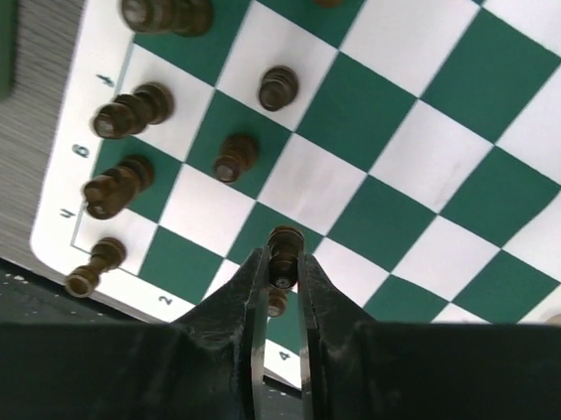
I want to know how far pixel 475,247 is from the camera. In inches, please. The camera is separated from pixel 475,247 by 7.0 in.
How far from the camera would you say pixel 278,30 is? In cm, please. The distance between the lens and pixel 278,30 is 14.8 cm.
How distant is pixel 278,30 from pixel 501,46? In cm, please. The straight-line distance between pixel 501,46 and pixel 278,30 is 8.3 cm.
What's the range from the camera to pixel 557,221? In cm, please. The camera sees pixel 557,221 at a depth of 16.8 cm.
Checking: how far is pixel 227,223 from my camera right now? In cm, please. The range from the camera to pixel 227,223 is 18.8 cm.
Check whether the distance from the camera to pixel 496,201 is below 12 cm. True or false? false
